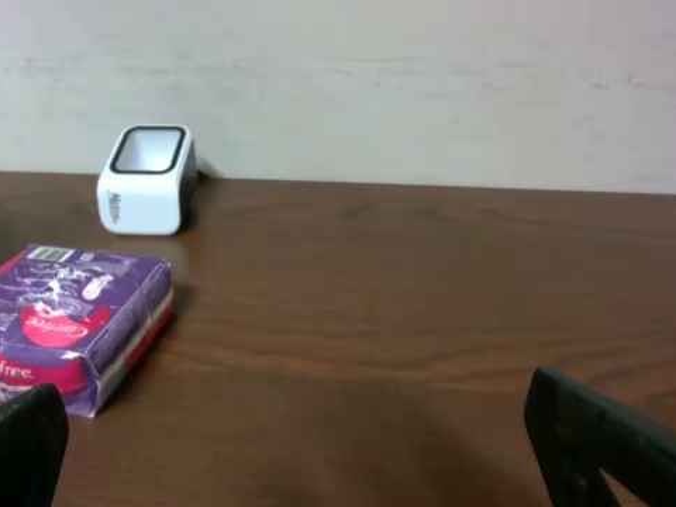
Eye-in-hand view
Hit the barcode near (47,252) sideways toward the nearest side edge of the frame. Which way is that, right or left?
left
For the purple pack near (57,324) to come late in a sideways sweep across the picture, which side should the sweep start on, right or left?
right
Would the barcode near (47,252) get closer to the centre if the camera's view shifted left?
yes
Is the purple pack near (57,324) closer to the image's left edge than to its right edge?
yes
